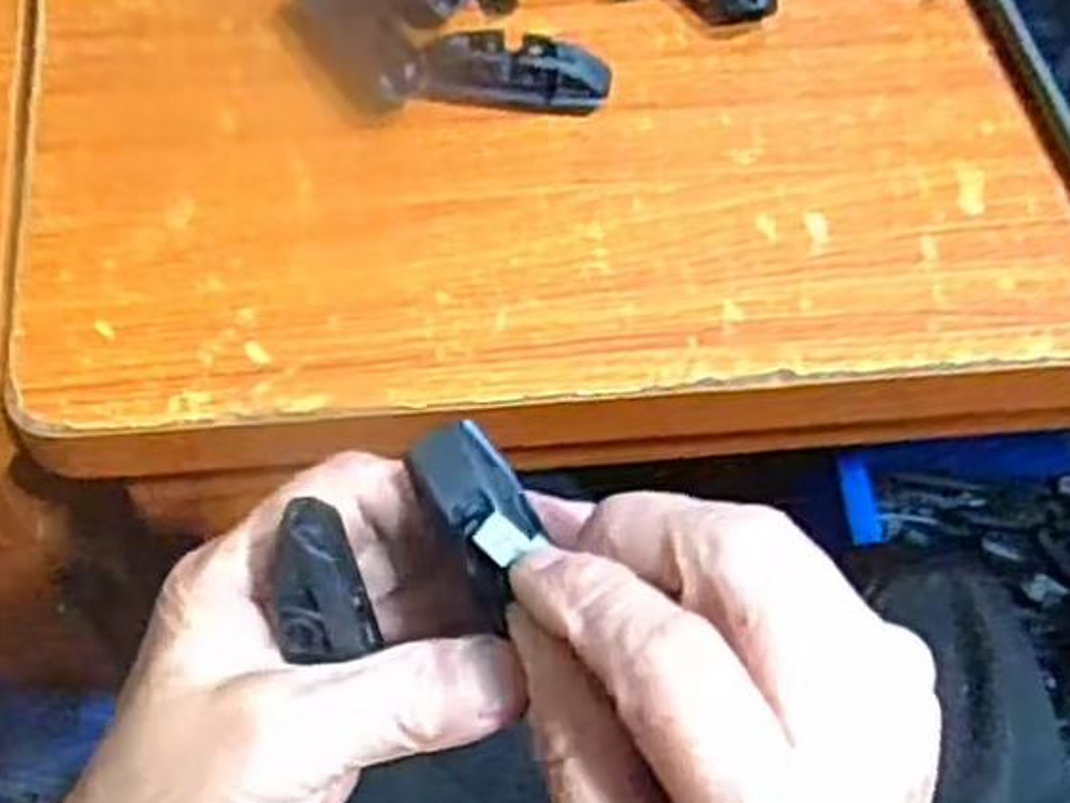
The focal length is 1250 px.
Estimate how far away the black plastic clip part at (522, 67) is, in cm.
45.5
